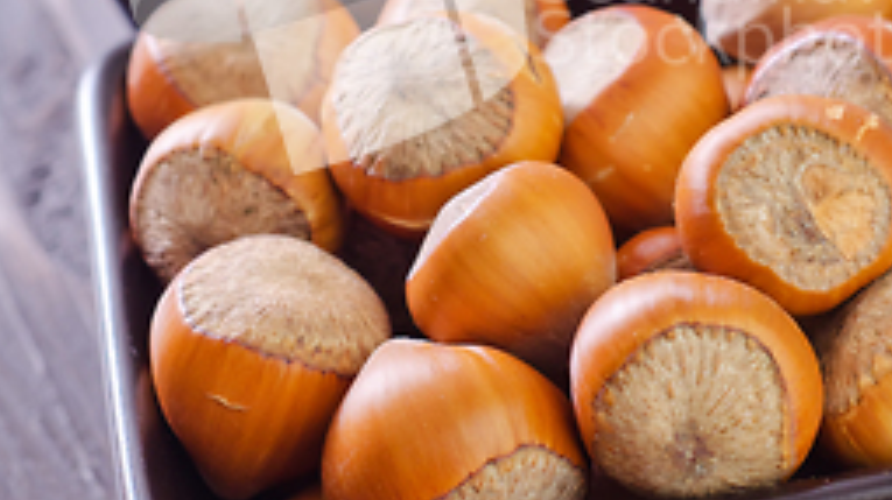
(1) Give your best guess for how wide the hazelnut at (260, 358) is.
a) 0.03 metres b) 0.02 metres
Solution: b
